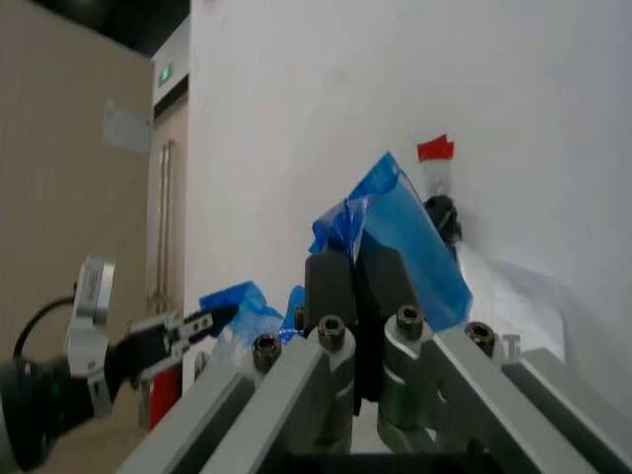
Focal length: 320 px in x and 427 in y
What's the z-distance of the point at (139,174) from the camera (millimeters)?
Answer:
~2235 mm.
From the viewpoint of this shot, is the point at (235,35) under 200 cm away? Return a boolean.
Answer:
True
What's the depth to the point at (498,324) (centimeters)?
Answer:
~40.5 cm.
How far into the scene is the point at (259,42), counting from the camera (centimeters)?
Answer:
~84.5 cm.
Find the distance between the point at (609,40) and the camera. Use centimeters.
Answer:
~40.4 cm.
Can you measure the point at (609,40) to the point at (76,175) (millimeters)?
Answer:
~2388 mm.
